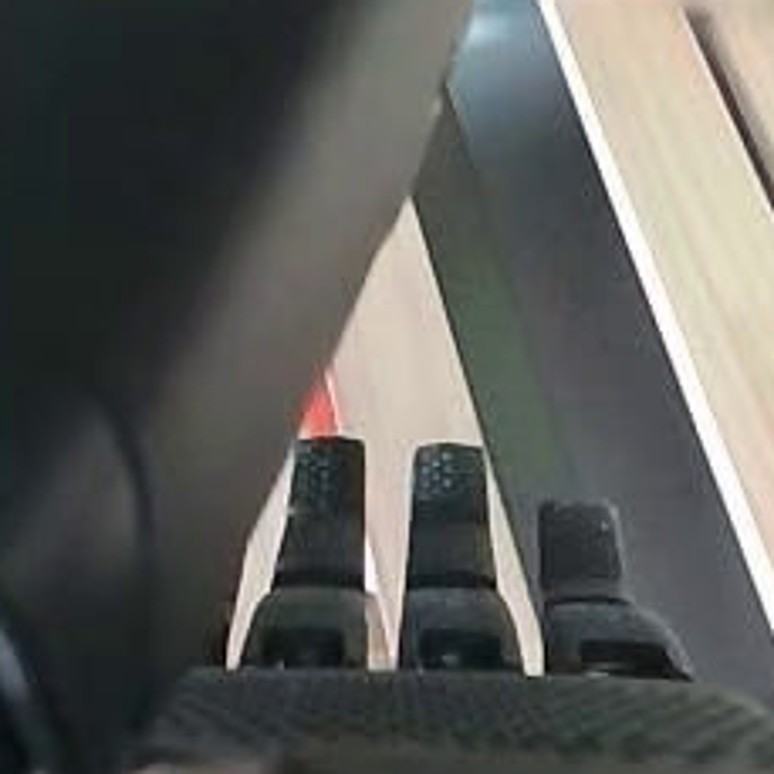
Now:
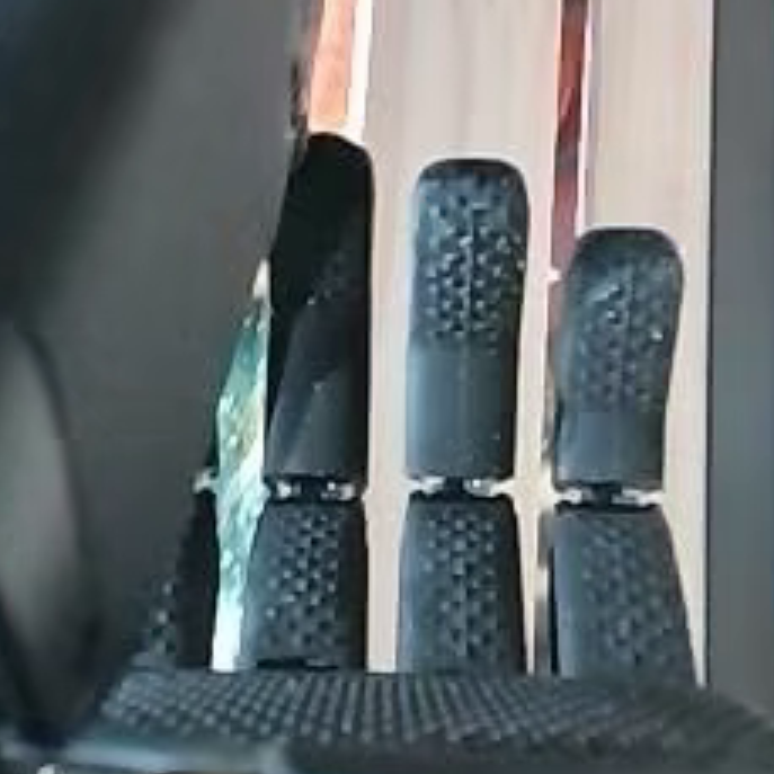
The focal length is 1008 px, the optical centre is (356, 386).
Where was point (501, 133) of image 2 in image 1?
hidden
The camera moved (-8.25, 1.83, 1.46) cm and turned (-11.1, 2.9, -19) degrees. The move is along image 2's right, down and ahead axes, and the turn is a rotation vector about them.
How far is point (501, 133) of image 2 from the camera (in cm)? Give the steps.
In image 1: hidden, so can't triangulate
Depth ≈ 29.4 cm
